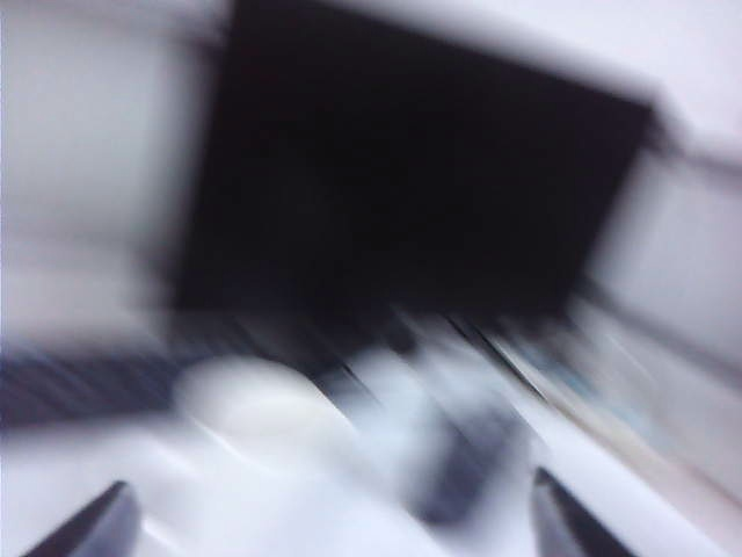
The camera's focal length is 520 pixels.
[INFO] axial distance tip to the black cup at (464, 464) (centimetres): 24
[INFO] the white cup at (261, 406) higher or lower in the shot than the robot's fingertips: higher
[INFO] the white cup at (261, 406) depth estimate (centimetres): 35
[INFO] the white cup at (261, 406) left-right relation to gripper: left
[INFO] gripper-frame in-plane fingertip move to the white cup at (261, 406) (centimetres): left by 7, down by 16
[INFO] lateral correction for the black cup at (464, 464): right
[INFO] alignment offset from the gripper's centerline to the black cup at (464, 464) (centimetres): right by 8, down by 27
